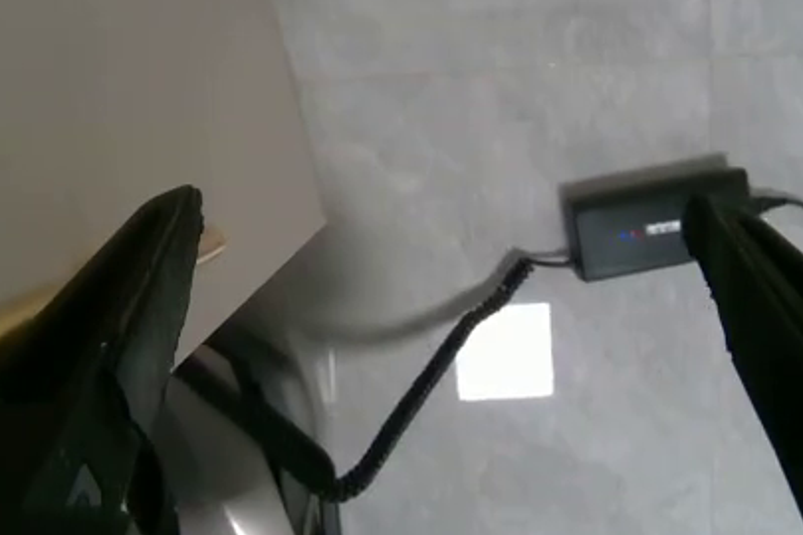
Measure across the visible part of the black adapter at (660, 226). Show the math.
True size ~ 9.8 cm
Opposite edges: (652, 179), (668, 266)
Size in the image = sqrt((668 - 652)**2 + (266 - 179)**2) = 88 px
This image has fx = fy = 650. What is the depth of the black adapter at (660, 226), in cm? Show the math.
Depth = focal length * true size / size in the image = 650 * 9.8 / 88 = 72.4 cm
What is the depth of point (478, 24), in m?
0.70
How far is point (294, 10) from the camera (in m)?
0.70
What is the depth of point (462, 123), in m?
0.72
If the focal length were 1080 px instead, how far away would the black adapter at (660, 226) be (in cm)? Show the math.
Depth = focal length * true size / size in the image = 1080 * 9.8 / 88 = 120.3 cm
